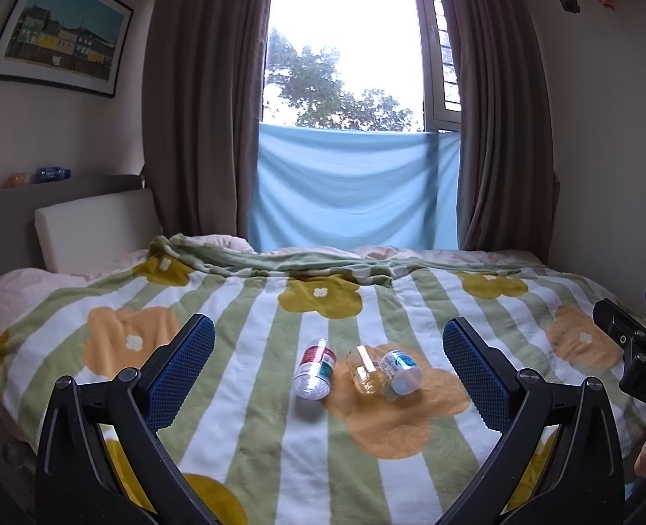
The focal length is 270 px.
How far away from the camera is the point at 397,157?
3.864 ft

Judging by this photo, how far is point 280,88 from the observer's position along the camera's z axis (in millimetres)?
1121

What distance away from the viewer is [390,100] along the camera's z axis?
1.142m

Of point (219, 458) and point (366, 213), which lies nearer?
point (219, 458)

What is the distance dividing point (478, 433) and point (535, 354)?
0.285 metres

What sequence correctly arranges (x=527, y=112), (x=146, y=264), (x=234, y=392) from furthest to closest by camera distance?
(x=527, y=112), (x=146, y=264), (x=234, y=392)

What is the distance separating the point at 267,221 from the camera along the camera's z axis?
4.067ft

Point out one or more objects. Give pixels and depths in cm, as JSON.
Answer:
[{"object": "blue-label cup", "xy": [402, 367], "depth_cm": 40.4}, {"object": "striped flower blanket", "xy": [286, 446], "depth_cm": 31.9}, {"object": "amber cup", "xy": [364, 370], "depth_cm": 42.8}, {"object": "red-label cup", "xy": [315, 369], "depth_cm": 40.5}]

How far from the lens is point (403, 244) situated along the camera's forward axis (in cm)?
129.3

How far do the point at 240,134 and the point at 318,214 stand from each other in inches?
19.85

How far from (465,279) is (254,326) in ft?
2.122

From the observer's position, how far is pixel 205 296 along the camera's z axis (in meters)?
0.692

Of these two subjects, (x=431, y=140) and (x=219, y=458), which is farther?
(x=431, y=140)

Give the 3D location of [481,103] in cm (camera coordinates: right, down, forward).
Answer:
(73.3, -71.7, 94.1)

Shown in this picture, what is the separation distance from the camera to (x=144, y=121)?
921 millimetres

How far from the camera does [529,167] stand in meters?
0.972

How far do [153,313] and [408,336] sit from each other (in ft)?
1.962

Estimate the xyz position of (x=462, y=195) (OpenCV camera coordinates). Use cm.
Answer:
(63.9, -29.7, 110.9)
